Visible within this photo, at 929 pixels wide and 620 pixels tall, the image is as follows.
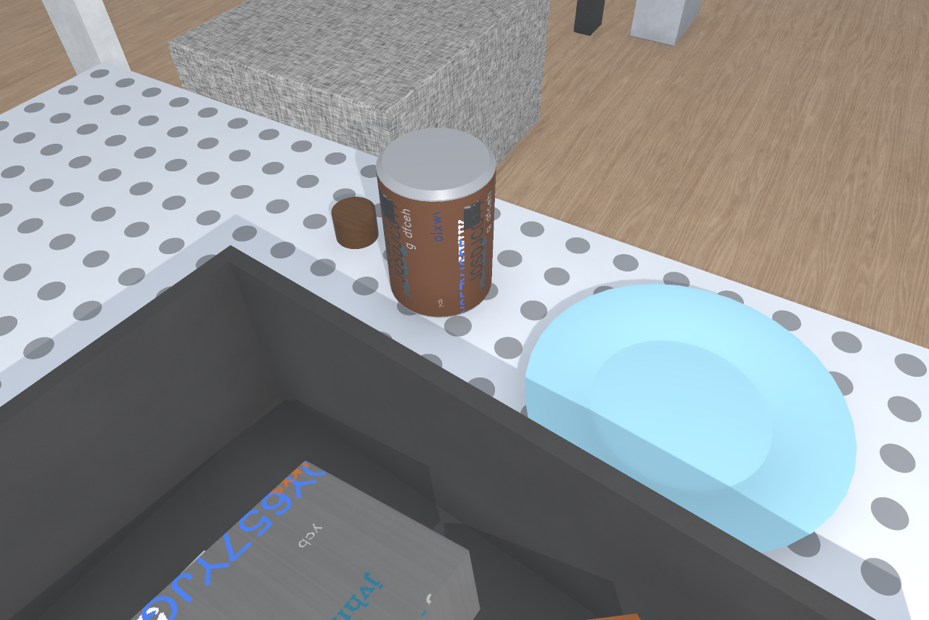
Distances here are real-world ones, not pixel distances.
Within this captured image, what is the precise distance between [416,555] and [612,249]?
32.8 centimetres

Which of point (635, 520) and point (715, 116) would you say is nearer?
point (635, 520)

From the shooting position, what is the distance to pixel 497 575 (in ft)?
1.089

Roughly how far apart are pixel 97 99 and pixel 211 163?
183mm

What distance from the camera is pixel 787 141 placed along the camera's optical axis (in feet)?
5.502

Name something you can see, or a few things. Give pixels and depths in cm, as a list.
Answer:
- plate [699, 407]: 39.9 cm
- can [438, 219]: 38.5 cm

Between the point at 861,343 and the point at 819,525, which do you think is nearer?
the point at 819,525

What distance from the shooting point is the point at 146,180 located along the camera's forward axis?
564mm

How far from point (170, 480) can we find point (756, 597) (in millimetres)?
294

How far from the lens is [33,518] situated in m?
0.290

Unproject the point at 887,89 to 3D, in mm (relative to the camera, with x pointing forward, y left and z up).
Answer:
(1853, -1212, 630)

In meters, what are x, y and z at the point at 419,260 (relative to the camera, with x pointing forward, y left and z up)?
(0.412, 0.029, 0.032)

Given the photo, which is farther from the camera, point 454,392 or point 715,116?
point 715,116

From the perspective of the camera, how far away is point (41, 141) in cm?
60.5

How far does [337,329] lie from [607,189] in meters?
1.345

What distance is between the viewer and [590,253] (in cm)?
49.9

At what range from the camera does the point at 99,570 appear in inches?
13.16

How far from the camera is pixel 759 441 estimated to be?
383 mm
